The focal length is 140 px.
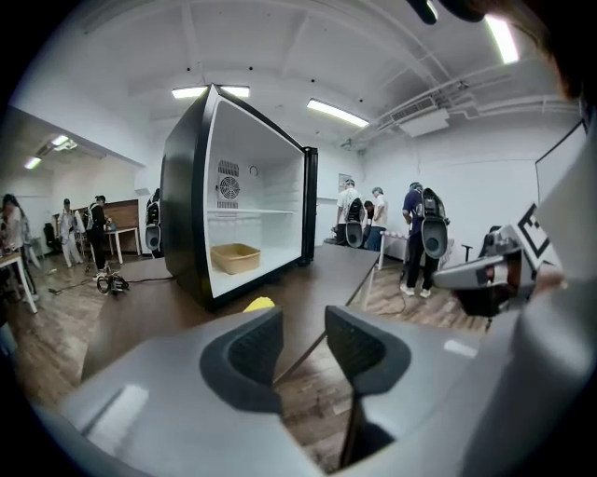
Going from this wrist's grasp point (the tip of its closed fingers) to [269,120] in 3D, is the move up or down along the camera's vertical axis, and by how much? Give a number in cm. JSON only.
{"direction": "up", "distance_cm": 39.0}

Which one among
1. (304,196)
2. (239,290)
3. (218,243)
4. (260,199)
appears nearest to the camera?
(239,290)

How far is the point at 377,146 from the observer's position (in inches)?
135.20

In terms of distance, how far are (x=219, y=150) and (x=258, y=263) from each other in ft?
1.386

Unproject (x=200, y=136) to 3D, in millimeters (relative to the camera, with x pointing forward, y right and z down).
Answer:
(192, -188, -187)

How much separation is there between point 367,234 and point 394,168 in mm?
2026

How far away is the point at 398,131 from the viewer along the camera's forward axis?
106.39 inches

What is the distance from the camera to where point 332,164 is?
12.351 feet

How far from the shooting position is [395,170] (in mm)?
3030

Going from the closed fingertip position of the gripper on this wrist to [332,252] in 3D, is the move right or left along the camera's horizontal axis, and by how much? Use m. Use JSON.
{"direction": "right", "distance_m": 0.179}

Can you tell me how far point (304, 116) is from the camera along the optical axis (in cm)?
265.1

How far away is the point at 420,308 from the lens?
3.999 ft

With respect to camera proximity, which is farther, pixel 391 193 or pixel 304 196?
pixel 391 193

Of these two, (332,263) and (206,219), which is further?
(332,263)

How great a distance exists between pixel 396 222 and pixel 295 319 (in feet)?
12.078

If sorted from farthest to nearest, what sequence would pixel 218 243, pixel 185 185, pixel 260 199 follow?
1. pixel 260 199
2. pixel 218 243
3. pixel 185 185

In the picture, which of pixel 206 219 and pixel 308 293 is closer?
pixel 206 219

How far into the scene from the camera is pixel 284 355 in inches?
7.56

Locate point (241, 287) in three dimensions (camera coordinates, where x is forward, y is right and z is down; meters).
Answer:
(0.322, -0.151, 0.124)

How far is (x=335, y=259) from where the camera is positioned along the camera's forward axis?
2.343 feet

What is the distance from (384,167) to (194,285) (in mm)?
4448

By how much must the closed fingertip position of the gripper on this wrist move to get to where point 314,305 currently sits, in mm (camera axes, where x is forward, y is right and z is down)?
(226, 24, 119)

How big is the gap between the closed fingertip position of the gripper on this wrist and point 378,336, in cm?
6.3

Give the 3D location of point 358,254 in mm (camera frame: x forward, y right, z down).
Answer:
(809, 340, 105)

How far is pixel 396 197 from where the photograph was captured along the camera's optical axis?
10.056ft

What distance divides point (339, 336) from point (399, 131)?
4.583 meters

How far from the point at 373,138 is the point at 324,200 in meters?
2.557
